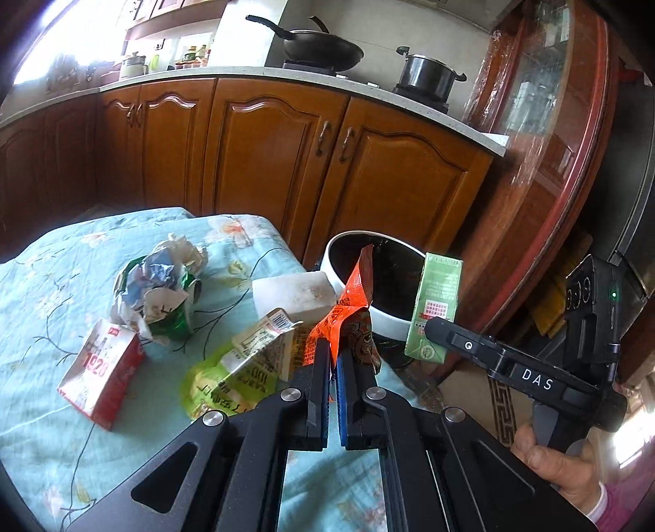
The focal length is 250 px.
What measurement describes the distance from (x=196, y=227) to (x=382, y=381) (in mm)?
360

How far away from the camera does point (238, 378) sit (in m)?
0.181

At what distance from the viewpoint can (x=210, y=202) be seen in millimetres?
965

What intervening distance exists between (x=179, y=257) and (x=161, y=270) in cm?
6.7

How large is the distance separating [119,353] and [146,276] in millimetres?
72

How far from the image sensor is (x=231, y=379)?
17.6cm

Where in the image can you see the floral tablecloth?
[49, 287]

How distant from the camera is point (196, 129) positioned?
78.0 centimetres

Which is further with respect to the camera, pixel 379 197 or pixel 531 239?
pixel 379 197

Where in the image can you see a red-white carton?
(100,377)

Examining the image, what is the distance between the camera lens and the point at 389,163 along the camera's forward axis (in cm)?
73.5

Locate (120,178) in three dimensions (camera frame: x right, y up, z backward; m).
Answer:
(-1.143, 0.552, -0.964)

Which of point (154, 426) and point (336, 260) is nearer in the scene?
point (154, 426)

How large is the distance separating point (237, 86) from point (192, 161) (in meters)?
0.371

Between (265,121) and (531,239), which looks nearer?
(531,239)

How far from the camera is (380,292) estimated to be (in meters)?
0.482

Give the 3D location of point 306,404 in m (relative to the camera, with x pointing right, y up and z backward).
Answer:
(-0.008, -0.041, -0.077)

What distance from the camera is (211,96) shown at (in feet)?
2.263

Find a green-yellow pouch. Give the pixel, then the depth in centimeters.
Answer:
[242, 368], 18.3 centimeters

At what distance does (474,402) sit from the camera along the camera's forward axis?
2.937 ft

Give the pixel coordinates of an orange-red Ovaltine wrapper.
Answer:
(348, 311)

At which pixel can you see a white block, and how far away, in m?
(293, 293), 0.272 m
